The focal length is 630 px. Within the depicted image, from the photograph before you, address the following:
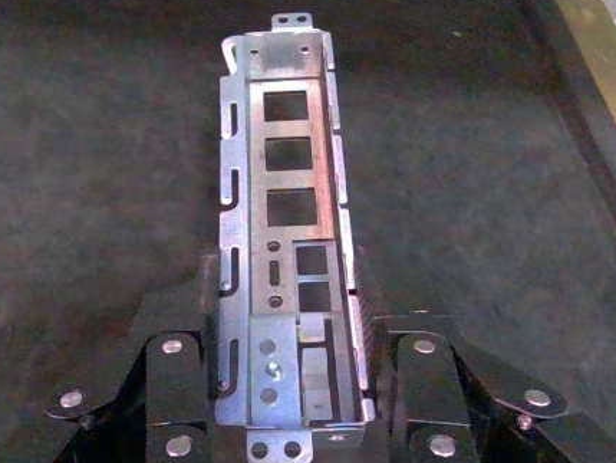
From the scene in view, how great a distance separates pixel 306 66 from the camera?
0.198 metres

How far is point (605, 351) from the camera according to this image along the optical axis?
0.261 meters

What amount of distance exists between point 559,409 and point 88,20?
0.215m

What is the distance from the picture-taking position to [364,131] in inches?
10.65

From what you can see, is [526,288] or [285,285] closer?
[285,285]

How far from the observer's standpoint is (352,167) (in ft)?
0.848

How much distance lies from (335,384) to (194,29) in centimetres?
17.2

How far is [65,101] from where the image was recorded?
0.220 m

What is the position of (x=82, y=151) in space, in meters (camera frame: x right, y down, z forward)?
(-0.079, -0.028, 0.213)

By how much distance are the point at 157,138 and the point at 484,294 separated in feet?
0.462

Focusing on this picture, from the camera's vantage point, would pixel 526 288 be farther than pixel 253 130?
Yes

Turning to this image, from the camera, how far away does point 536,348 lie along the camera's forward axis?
24.9 centimetres

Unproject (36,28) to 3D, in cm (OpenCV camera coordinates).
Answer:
(-10.2, -7.6, 22.9)

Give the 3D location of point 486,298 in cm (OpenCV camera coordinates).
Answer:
(7.0, 2.7, 25.3)

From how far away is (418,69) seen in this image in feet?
0.991

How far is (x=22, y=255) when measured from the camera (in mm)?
188

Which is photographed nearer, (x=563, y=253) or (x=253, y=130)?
(x=253, y=130)

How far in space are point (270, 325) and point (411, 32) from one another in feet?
0.682

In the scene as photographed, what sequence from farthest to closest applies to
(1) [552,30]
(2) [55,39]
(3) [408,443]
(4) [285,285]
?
(1) [552,30] → (2) [55,39] → (4) [285,285] → (3) [408,443]

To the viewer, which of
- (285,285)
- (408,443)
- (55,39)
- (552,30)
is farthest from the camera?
(552,30)

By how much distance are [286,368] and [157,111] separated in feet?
0.418

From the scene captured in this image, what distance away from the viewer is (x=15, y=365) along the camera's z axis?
170mm

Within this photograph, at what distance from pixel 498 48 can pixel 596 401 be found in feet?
0.596
